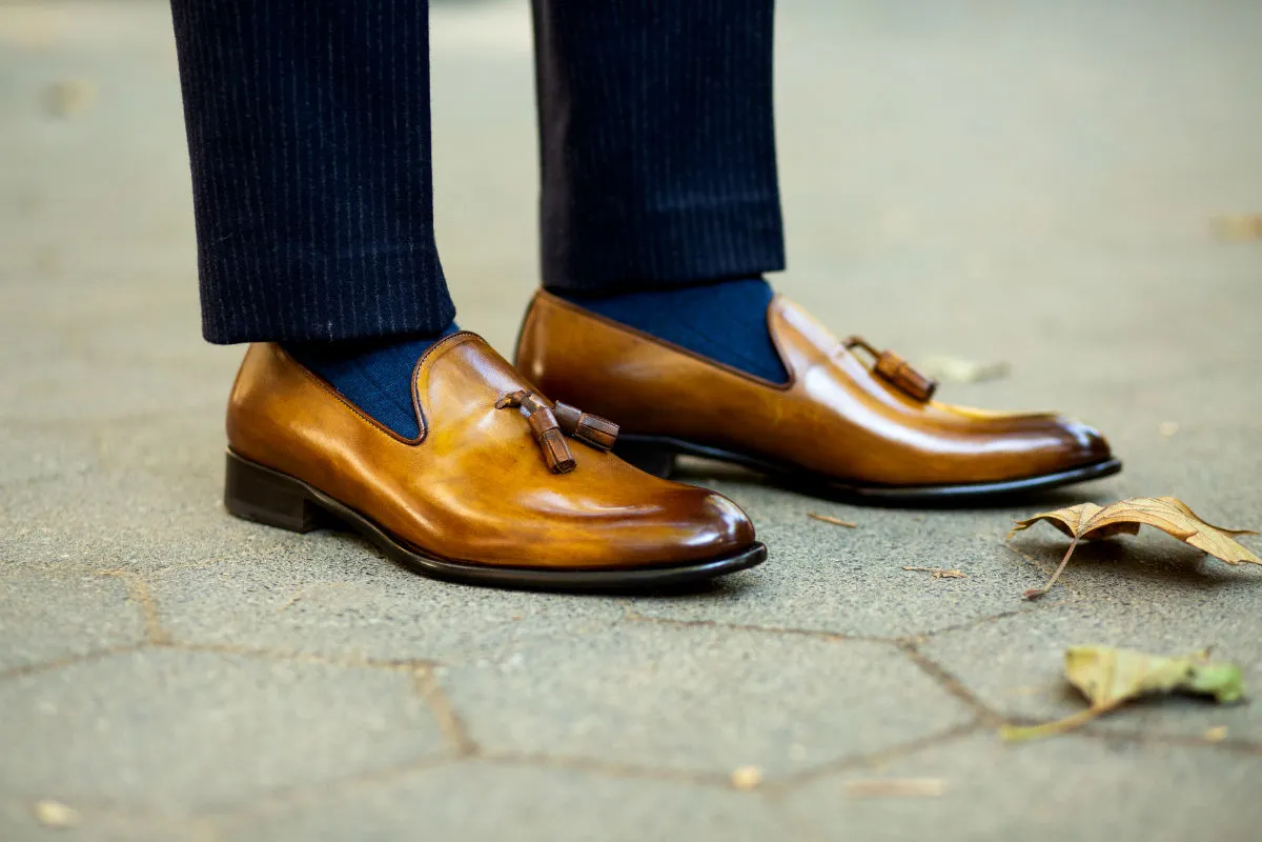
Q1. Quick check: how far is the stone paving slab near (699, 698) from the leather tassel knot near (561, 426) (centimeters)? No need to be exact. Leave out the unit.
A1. 16

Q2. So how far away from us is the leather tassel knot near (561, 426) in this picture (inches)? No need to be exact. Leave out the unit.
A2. 32

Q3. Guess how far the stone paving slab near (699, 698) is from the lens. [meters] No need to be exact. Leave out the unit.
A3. 0.70

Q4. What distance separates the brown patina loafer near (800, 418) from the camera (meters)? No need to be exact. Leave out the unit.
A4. 0.92

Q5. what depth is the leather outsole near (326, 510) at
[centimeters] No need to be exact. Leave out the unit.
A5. 86

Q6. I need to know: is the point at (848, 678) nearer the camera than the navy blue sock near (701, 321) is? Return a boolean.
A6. True

